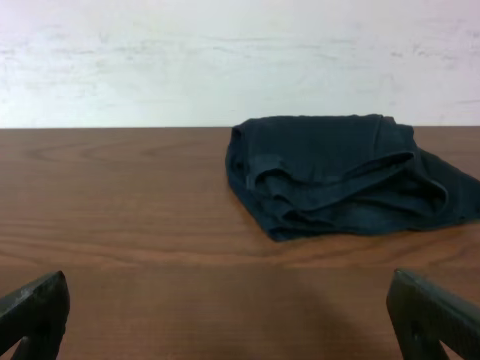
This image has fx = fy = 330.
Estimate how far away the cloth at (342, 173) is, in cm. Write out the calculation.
True span ~ 28.7 cm
Opposite edges: (229, 181), (453, 167)
Span in pixels = sqrt((453 - 229)**2 + (181 - 167)**2) = 224 px
Distance = focal length * true span / span in pixels = 330 * 28.7 / 224 = 42.3 cm
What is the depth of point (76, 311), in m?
0.28
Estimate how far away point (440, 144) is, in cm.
54.0
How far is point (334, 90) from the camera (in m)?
0.57
